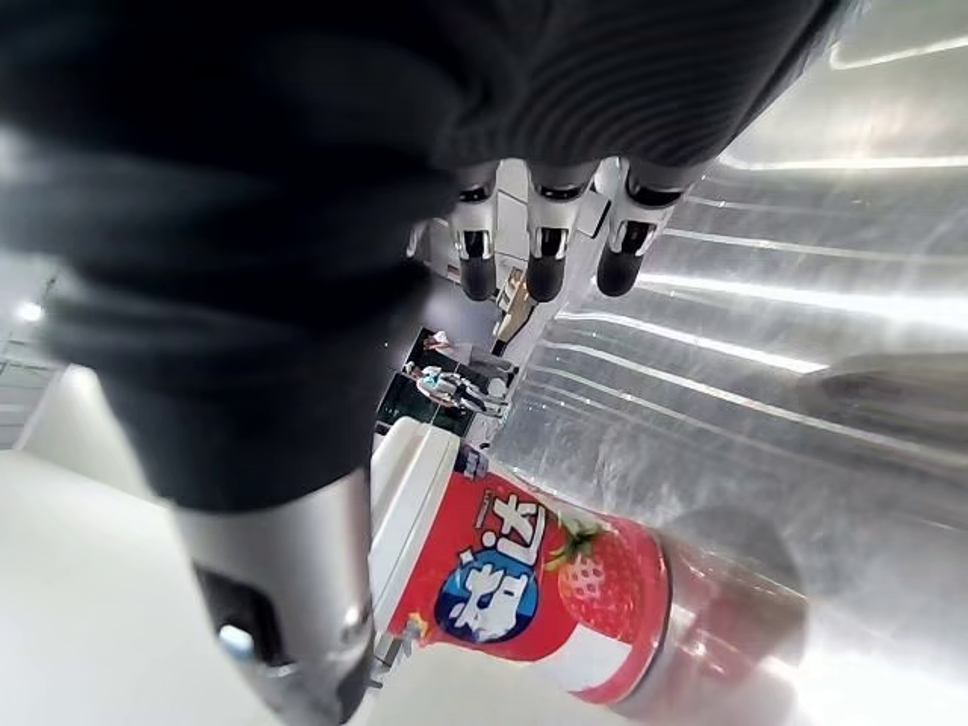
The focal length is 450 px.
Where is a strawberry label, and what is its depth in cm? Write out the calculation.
Location: (539, 581)
Edges: (515, 659), (570, 506)
Span in the image = √((570 − 515)² + (659 − 506)²) = 163 px
True span ≈ 5.5 cm
Distance = focal length × true span ÷ span in the image = 450 × 5.5 ÷ 163 = 15.2 cm
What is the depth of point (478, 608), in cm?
14.3
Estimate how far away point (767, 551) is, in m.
0.189
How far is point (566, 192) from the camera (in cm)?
14.8
